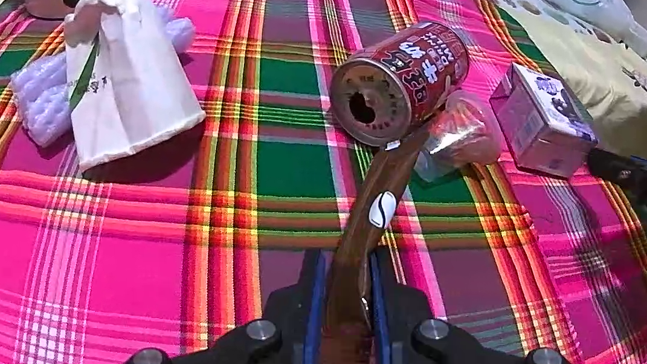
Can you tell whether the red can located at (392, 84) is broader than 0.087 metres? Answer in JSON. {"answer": false}
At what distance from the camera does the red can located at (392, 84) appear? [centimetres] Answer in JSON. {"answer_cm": 16.9}
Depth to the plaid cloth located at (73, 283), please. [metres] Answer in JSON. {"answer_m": 0.112}
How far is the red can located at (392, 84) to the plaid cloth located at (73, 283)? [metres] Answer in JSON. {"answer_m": 0.164}
